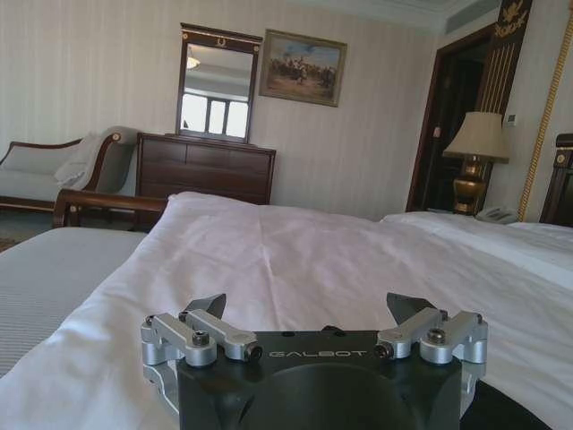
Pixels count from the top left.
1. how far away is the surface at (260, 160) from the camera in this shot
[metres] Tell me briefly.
Its depth is about 3.09 m.
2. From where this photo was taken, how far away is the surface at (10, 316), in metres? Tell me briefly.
It's 0.75 m away.
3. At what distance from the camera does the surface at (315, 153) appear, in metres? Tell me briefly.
Maybe 3.63 m.
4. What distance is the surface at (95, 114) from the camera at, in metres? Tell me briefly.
That's 3.24 m.
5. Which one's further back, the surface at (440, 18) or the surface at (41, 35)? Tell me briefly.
That's the surface at (440, 18).
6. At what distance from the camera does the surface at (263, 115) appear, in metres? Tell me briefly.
Its depth is about 3.47 m.
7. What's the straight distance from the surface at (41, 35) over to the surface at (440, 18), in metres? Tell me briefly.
About 3.74 m, straight-line.
